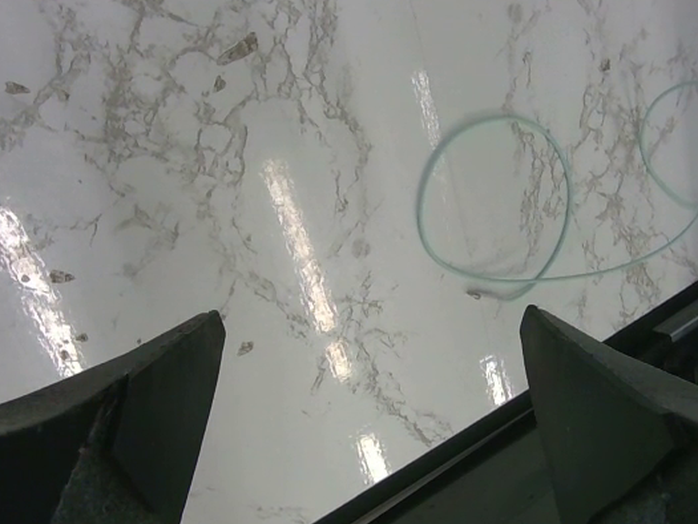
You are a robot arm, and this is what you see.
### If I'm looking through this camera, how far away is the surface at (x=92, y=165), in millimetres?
About 263 millimetres from the camera.

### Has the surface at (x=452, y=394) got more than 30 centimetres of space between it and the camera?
Yes.

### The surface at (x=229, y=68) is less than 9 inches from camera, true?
No.

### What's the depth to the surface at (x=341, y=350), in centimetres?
Roughly 34.0 centimetres.

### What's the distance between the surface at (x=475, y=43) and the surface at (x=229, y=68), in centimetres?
I get 16.4 centimetres.

